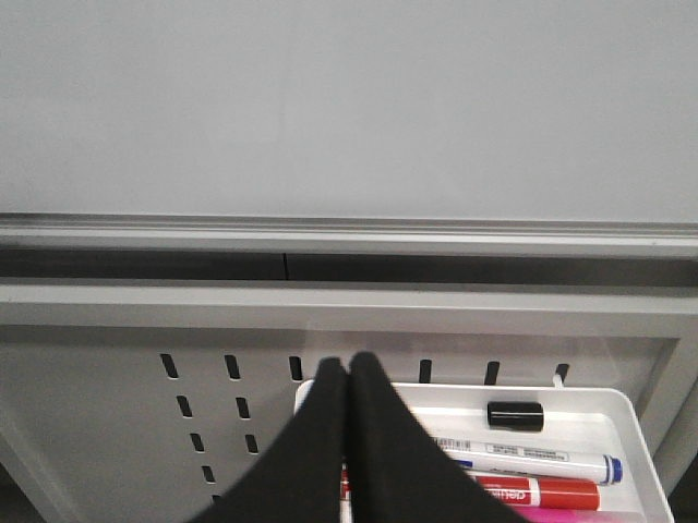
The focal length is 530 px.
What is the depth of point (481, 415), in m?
0.338
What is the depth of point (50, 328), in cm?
31.9
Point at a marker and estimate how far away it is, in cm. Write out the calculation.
Pixel: (602, 469)
Opposite edges: (527, 474), (529, 447)
Size in the image = √((529 - 527)² + (474 - 447)²) = 27 px
Actual size ≈ 1.4 cm
Depth = focal length × actual size / size in the image = 530 × 1.4 / 27 = 27.5 cm
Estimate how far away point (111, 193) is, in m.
0.251
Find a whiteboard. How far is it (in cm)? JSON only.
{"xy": [534, 111], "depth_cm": 21.8}
